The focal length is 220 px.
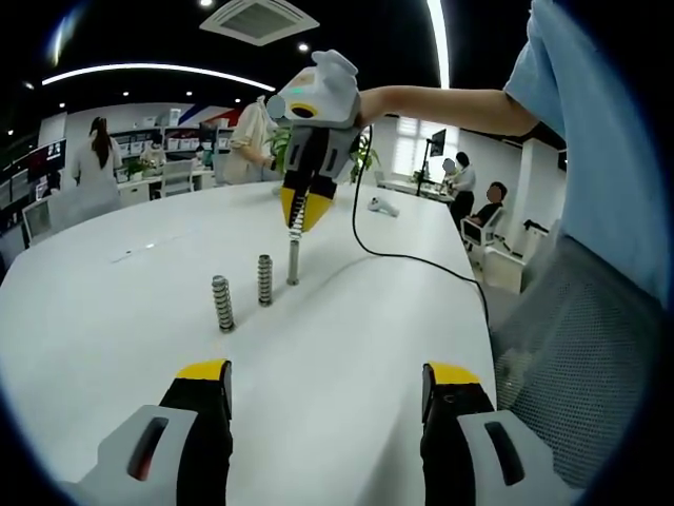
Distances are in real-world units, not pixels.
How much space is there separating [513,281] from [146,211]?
8.478 ft

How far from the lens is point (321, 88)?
158mm

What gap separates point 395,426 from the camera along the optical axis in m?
0.124

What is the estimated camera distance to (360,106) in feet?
0.708

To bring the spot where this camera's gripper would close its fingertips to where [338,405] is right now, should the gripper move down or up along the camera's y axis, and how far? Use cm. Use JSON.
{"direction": "down", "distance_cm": 4.6}

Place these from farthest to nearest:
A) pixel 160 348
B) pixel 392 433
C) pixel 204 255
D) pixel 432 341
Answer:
pixel 204 255, pixel 432 341, pixel 160 348, pixel 392 433

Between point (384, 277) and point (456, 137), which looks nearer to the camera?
point (384, 277)

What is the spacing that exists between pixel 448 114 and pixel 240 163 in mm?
1358

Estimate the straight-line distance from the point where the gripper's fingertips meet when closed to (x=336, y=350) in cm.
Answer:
8.0

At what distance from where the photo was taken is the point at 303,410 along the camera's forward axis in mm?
133

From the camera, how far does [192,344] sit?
16.7cm

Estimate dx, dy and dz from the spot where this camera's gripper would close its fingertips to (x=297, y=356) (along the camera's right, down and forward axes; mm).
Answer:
(-33, 23, 65)

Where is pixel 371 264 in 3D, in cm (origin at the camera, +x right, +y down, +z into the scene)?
(6.8, 0.2, 37.3)

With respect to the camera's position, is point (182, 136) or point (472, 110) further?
point (182, 136)

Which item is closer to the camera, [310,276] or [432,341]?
[432,341]

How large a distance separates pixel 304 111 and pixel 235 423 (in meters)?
0.268

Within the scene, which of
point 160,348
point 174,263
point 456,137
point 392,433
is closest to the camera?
point 392,433

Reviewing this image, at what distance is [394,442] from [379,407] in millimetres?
32

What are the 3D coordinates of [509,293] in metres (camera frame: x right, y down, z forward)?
(0.903, 0.157, 0.854)

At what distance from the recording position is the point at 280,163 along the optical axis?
0.758 meters

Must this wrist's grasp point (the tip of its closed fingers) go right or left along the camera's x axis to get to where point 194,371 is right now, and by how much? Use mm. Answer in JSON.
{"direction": "left", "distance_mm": 67}

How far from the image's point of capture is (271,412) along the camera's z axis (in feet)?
0.416

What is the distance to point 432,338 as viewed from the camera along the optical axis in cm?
21.5

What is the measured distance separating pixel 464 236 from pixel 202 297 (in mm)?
2883

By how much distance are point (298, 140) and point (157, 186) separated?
298.2 cm

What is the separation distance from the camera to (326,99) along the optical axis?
16.7cm

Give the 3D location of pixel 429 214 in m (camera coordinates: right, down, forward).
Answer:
(0.458, -0.225, 0.951)
